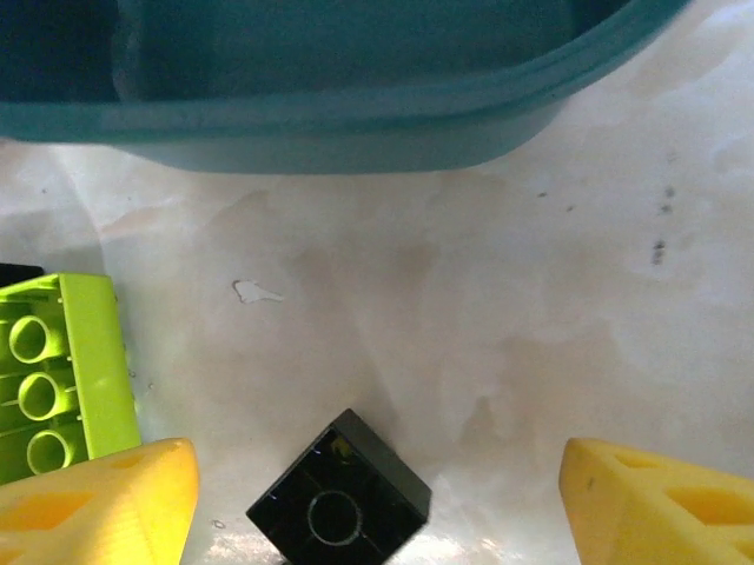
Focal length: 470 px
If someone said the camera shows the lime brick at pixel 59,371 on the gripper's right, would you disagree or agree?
disagree
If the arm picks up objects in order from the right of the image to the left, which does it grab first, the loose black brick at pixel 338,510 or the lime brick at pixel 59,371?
the loose black brick
